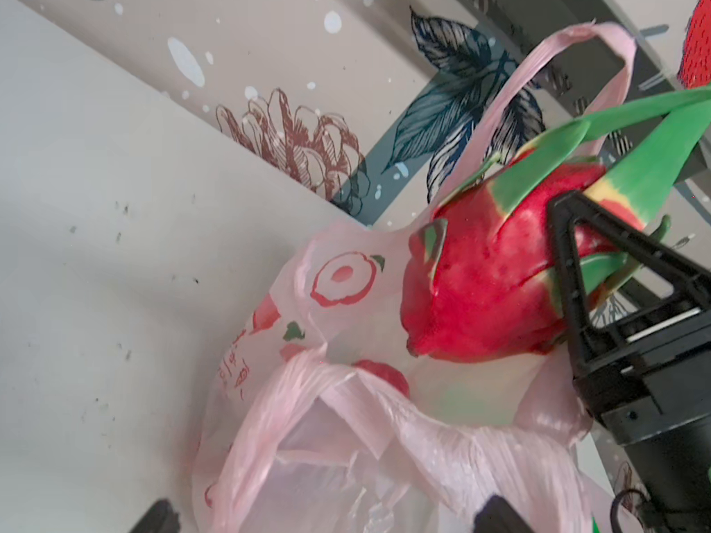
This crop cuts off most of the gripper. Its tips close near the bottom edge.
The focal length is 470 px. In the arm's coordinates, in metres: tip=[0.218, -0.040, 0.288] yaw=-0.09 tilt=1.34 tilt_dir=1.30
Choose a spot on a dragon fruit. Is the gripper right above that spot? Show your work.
Dragon fruit: at (476, 285)
Spot straight below the gripper: below the picture
Offset right in the picture ≈ 0.105 m
Offset up in the picture ≈ 0.125 m
Picture right, in the arm's axes = (cos(yaw), sin(yaw)) = (cos(-0.09), sin(-0.09)) = (0.996, -0.090)
Picture up, in the arm's axes = (-sin(yaw), cos(yaw)) = (0.090, 0.996)
Move = offset right × picture right + offset up × picture up = 0.105 × (0.996, -0.090) + 0.125 × (0.090, 0.996) = (0.116, 0.115) m
New position = tip + move = (0.218, -0.040) + (0.116, 0.115) = (0.334, 0.075) m
Distance to move = √(0.116² + 0.115²) = 0.163 m
Lined up (within 0.02 m)? 0.163 ≥ 0.02, so no
